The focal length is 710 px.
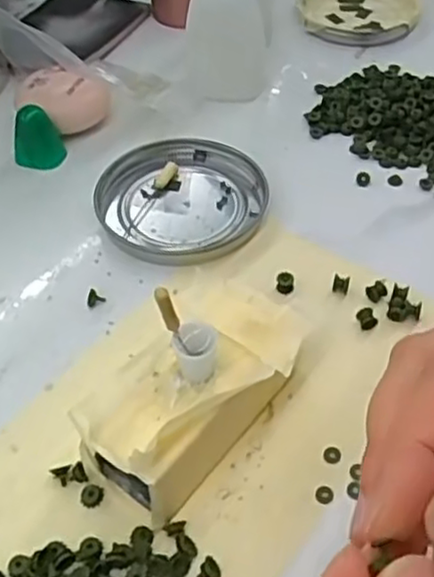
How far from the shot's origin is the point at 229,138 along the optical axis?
37.1 centimetres

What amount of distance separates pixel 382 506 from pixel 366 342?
0.426ft

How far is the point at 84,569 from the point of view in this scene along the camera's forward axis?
223 millimetres

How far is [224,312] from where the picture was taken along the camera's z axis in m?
0.25

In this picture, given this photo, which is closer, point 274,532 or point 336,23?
point 274,532

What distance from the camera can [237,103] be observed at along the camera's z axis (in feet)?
1.29

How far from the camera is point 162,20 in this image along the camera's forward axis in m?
0.46

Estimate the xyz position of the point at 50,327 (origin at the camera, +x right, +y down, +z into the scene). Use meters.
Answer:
(-0.067, 0.015, 0.295)

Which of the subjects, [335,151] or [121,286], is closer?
[121,286]

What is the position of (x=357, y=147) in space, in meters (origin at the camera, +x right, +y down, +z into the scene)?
(0.074, -0.074, 0.364)

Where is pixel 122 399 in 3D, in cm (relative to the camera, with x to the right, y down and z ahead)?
(-3.0, 3.5, 22.9)

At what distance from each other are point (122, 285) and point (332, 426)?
0.355 feet

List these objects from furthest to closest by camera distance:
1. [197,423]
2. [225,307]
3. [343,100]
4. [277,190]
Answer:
[343,100]
[277,190]
[225,307]
[197,423]

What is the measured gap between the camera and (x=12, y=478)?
0.25m

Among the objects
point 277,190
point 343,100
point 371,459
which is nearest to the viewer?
point 371,459

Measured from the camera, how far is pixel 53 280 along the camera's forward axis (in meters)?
0.31

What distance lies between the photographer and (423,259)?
1.024 feet

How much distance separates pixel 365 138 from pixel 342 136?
1.2 centimetres

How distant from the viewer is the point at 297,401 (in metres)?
0.27

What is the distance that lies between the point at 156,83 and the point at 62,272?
0.13 m

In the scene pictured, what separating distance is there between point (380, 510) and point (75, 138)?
0.27m

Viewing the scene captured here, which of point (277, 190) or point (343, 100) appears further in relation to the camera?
point (343, 100)

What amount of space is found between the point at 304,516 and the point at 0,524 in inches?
3.88
